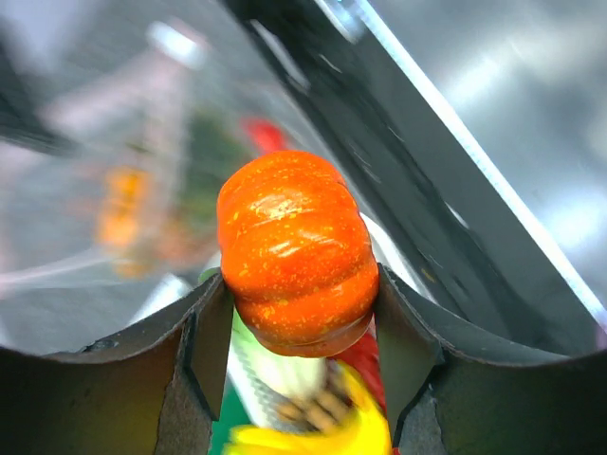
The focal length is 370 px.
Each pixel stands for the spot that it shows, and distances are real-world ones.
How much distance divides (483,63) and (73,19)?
2.079 ft

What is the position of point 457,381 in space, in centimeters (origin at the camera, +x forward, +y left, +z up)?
(6.4, -2.6, -2.6)

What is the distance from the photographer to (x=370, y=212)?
0.48 metres

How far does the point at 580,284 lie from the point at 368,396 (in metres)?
0.27

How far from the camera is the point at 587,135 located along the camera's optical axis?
1.324ft

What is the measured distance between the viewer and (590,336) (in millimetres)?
411

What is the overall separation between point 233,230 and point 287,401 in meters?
0.40

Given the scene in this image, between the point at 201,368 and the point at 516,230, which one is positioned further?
the point at 516,230

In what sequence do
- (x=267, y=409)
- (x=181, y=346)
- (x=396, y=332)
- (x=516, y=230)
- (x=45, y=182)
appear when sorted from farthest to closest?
(x=45, y=182)
(x=267, y=409)
(x=516, y=230)
(x=396, y=332)
(x=181, y=346)

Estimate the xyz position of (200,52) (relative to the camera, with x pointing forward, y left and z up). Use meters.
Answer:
(0.537, 0.158, 0.257)

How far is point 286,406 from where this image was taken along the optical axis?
1.515 ft

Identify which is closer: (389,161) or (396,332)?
(396,332)

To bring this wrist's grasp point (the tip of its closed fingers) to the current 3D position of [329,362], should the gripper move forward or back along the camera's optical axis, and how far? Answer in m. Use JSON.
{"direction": "forward", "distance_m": 0.306}

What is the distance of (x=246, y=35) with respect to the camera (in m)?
0.52

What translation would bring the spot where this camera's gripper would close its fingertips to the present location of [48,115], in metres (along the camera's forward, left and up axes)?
(0.094, 0.171, 0.094)

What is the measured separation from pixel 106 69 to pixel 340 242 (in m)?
0.63

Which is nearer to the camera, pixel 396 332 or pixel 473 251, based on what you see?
pixel 396 332

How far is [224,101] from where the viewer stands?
0.53 metres

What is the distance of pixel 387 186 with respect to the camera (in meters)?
0.47

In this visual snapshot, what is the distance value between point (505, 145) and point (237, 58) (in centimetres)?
37.1

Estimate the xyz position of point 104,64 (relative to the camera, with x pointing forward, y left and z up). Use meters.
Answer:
(0.590, 0.327, 0.263)

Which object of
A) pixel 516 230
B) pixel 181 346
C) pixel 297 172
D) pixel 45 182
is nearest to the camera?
pixel 181 346

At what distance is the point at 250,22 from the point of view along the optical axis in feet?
1.68

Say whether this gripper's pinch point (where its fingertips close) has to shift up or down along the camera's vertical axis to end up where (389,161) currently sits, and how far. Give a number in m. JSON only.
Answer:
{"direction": "up", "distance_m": 0.103}

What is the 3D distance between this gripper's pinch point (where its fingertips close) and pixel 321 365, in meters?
0.33

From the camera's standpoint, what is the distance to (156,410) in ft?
0.22

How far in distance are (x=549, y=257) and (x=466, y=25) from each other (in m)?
0.29
